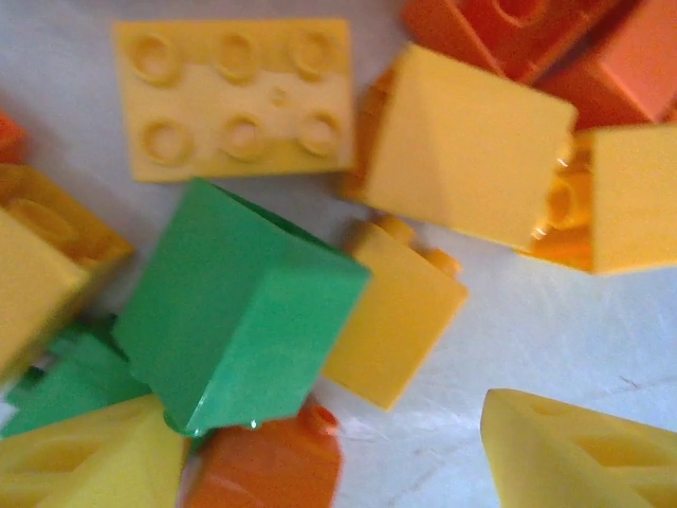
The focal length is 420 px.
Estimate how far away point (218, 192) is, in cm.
8.2
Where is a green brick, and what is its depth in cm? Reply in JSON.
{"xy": [238, 307], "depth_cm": 7.0}
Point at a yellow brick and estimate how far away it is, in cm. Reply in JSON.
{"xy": [397, 312], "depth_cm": 10.3}
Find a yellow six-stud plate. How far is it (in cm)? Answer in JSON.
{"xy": [238, 101], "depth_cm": 8.6}
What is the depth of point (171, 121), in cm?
8.4
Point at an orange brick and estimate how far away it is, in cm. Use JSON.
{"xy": [270, 466], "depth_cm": 9.6}
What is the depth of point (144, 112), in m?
0.084
